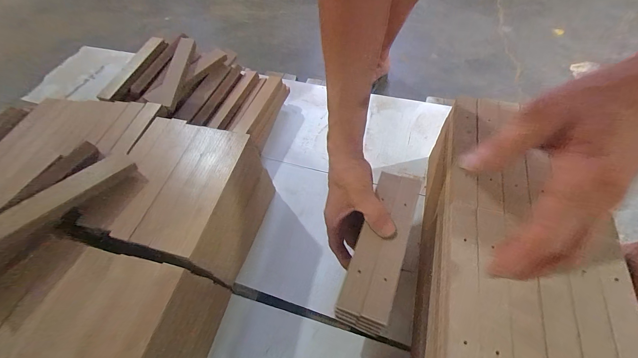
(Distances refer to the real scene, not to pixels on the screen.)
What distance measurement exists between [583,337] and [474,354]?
9.6 centimetres

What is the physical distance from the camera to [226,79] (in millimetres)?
568

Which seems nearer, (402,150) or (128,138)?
(128,138)

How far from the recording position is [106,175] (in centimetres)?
34.1

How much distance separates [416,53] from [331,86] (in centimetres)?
67.3

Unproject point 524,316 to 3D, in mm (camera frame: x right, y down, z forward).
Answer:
(185, 124, 249)

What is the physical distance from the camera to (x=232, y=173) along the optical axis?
0.356 m

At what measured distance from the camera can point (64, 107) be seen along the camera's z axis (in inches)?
18.90

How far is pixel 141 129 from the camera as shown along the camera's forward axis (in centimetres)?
42.0

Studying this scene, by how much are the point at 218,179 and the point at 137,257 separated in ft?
0.400

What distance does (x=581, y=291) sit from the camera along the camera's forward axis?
0.834 ft

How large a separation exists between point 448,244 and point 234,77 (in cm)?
50.5

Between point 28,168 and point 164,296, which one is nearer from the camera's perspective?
point 164,296

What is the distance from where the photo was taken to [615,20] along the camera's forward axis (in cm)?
100.1

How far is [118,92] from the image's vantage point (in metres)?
0.516

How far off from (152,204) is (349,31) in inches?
12.43

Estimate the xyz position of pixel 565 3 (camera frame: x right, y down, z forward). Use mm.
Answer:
(939, -671, 1055)

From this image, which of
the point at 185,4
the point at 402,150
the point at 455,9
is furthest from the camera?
the point at 185,4

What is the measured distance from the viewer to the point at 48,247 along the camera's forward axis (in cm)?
31.0

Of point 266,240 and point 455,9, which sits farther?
point 455,9

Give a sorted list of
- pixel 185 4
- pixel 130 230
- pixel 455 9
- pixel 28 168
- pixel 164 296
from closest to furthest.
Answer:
pixel 164 296 → pixel 130 230 → pixel 28 168 → pixel 455 9 → pixel 185 4

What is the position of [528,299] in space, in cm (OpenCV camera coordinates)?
(19.3, 11.1, 25.5)

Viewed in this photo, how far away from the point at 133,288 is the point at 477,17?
124.5cm
